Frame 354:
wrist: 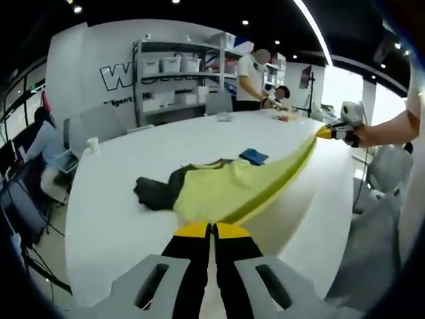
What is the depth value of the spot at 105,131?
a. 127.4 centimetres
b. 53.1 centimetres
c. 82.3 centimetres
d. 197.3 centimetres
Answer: c. 82.3 centimetres
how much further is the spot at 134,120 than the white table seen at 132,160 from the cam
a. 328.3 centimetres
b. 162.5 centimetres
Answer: b. 162.5 centimetres
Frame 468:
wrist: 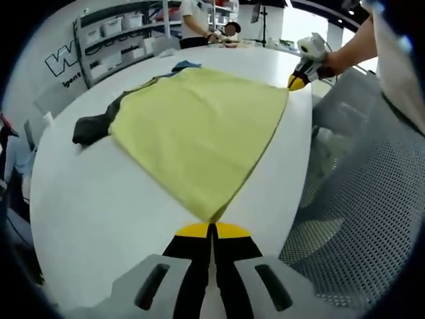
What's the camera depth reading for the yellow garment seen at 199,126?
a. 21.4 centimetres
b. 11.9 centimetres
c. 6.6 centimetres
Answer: a. 21.4 centimetres
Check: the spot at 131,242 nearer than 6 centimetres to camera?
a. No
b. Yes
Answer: a. No
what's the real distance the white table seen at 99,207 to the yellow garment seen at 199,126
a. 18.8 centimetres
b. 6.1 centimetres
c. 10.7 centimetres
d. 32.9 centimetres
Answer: a. 18.8 centimetres
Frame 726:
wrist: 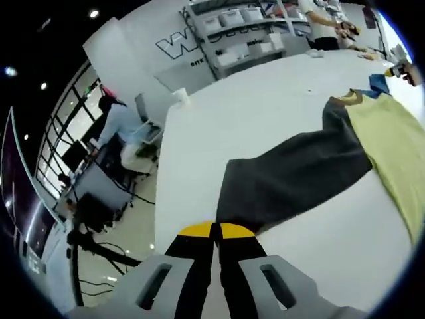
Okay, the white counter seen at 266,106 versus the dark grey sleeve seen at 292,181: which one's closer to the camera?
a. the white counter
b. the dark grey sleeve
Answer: b. the dark grey sleeve
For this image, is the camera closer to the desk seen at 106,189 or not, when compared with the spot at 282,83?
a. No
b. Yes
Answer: a. No
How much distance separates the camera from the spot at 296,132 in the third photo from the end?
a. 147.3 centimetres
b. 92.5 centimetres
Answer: b. 92.5 centimetres
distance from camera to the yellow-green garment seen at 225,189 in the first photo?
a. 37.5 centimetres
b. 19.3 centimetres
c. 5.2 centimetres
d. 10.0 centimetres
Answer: a. 37.5 centimetres
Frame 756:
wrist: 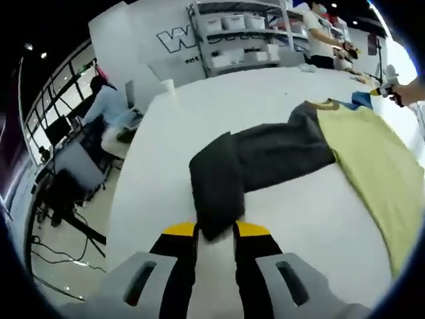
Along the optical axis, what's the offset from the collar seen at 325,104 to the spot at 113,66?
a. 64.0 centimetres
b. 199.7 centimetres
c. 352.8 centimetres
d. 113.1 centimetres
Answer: d. 113.1 centimetres
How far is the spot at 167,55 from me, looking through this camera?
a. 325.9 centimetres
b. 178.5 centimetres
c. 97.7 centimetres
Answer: b. 178.5 centimetres
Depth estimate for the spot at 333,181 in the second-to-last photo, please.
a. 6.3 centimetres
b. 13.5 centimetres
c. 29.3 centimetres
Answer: b. 13.5 centimetres
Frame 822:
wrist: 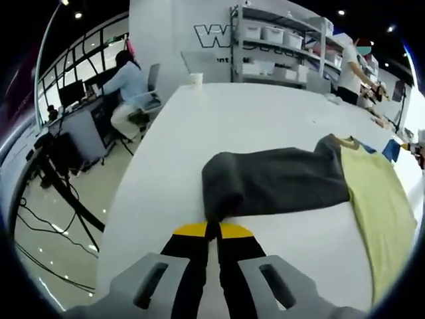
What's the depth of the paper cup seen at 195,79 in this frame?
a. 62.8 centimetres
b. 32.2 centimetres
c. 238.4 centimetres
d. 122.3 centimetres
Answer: a. 62.8 centimetres
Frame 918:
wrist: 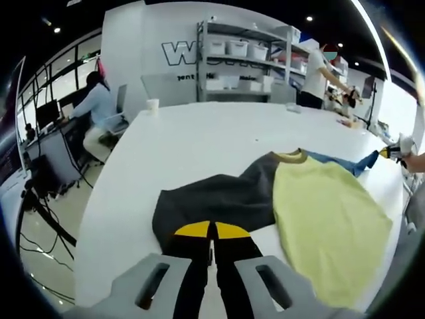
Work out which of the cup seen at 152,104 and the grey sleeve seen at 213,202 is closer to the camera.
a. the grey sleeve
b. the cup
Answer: a. the grey sleeve
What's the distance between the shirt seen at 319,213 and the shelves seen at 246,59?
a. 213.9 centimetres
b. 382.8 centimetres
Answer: a. 213.9 centimetres
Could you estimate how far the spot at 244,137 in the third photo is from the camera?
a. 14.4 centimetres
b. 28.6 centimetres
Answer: b. 28.6 centimetres
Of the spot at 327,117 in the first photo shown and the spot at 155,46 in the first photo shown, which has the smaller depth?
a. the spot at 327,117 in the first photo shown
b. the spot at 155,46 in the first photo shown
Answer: b. the spot at 155,46 in the first photo shown
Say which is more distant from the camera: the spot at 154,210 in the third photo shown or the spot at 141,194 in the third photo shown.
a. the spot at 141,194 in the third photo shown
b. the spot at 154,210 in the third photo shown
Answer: a. the spot at 141,194 in the third photo shown
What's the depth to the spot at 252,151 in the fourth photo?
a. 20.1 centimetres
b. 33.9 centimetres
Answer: a. 20.1 centimetres
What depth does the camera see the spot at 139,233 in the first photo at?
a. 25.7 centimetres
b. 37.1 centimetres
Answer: a. 25.7 centimetres
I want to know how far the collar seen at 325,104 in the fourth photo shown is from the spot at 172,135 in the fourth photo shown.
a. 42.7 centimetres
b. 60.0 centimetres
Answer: a. 42.7 centimetres
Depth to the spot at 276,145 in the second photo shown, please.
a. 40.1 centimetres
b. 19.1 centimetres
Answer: b. 19.1 centimetres
